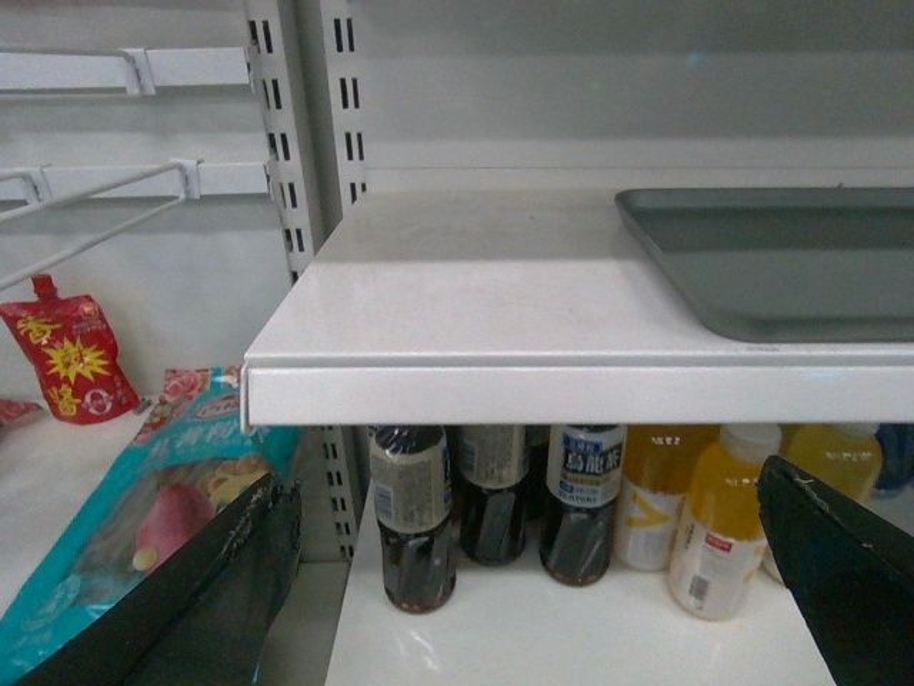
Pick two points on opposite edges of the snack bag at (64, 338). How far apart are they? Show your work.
True size ≈ 17.1 cm
Opposite edges: (33, 278), (106, 419)
Size in pixels = √((106 − 33)² + (419 − 278)²) = 159 px
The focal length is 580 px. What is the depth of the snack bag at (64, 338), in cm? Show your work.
Depth = focal length × true size ÷ size in pixels = 580 × 17.1 ÷ 159 = 62.4 cm
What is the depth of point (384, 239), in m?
0.468
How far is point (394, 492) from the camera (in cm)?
43.3
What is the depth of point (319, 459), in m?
0.787
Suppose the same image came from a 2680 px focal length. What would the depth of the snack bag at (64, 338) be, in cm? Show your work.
Depth = focal length × true size ÷ size in pixels = 2680 × 17.1 ÷ 159 = 288.2 cm
